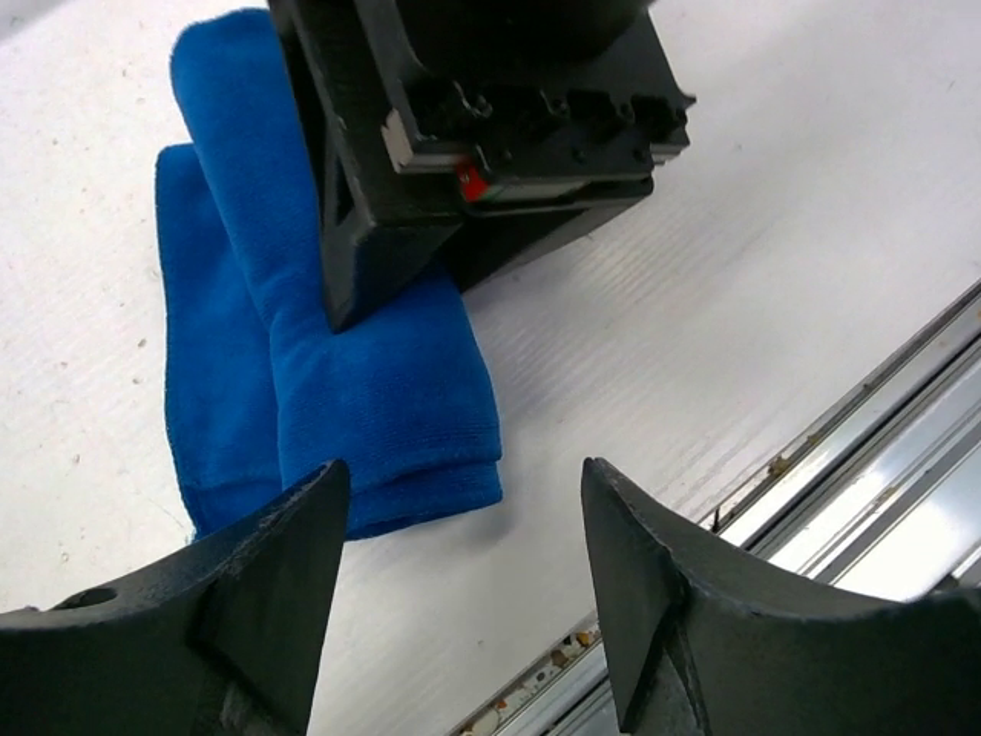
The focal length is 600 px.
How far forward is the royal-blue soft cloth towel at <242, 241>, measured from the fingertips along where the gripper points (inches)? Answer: 2.7 inches or so.
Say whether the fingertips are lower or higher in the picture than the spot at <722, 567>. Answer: In the picture, the fingertips appear higher than the spot at <722, 567>.
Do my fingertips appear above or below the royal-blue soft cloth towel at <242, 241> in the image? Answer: In the image, the fingertips are below the royal-blue soft cloth towel at <242, 241>.
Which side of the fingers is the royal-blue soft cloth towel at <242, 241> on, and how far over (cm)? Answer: That's 6.6 centimeters left.
